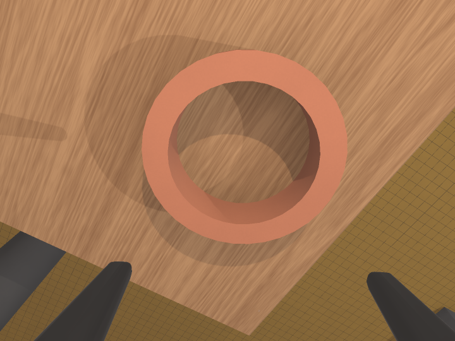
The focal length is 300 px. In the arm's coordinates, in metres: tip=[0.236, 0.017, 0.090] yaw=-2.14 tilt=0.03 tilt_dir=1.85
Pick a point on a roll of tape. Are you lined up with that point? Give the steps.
Roll of tape: at (272, 209)
Spot straight below the gripper: (244, 168)
Error right in the image: about 0.018 m
Error up in the image: about -0.018 m
Image right, in the arm's axes = (cos(yaw), sin(yaw)) = (cos(-2.14), sin(-2.14)) = (-0.539, -0.842)
Image up, in the arm's axes = (-sin(yaw), cos(yaw)) = (0.842, -0.539)
Move = error right * image right + error up * image up = 0.018 * (-0.539, -0.842) + (-0.018) * (0.842, -0.539) = (-0.025, -0.005) m
Target = tip + move = (0.236, 0.017) + (-0.025, -0.005) = (0.211, 0.012) m
Length of the move = sqrt((-0.025)^2 + (-0.005)^2) = 0.025 m
Lined up (within 0.02 m)? 0.025 >= 0.02, so no
